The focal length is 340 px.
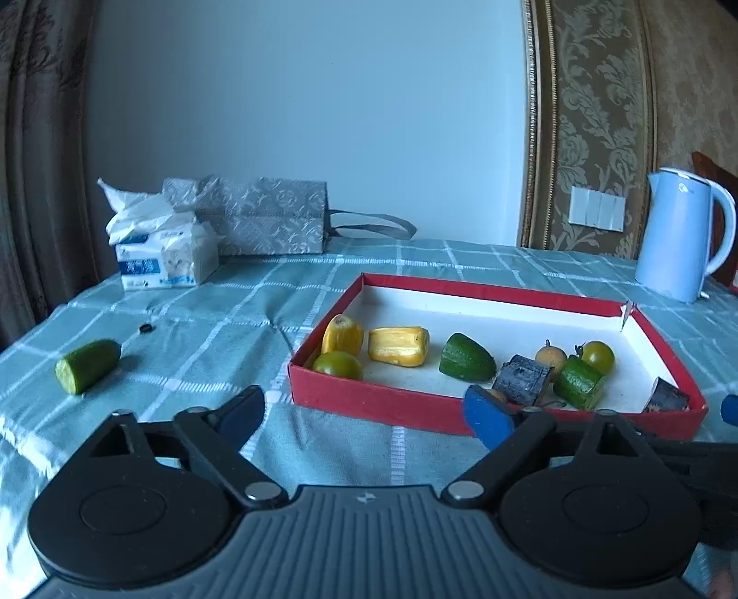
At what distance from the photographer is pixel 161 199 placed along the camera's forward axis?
38.8 centimetres

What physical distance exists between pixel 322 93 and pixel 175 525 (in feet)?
2.76

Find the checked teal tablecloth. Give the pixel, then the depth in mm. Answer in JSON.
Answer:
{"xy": [221, 323], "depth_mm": 333}

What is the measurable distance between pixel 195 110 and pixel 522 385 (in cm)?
92.9

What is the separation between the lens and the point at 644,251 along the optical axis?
0.49 meters

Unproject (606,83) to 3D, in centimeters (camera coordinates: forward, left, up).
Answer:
(54.9, -58.7, 54.5)

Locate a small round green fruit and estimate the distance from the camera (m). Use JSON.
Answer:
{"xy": [337, 364], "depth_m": 0.223}

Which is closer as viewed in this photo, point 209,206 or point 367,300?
point 367,300

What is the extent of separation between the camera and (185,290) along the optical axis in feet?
1.34

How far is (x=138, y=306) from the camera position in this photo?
0.36 m

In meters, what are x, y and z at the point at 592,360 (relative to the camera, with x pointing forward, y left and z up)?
(0.234, -0.184, -0.043)

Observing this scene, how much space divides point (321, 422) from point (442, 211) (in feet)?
2.21

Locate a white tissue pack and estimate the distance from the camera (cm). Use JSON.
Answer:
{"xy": [166, 258], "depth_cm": 39.9}

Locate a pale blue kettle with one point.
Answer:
(677, 235)

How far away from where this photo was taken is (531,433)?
7.9cm

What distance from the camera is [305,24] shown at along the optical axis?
2.021ft

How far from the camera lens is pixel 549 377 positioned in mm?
210

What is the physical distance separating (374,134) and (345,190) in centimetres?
15.0

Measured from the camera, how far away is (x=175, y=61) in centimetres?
65.0

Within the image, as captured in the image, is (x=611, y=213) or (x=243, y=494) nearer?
(x=243, y=494)

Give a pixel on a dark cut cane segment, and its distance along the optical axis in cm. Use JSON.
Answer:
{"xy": [524, 378], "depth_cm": 20.8}

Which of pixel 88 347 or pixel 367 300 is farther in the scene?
pixel 367 300

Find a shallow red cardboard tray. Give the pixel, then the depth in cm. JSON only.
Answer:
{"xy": [383, 400], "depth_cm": 20.3}
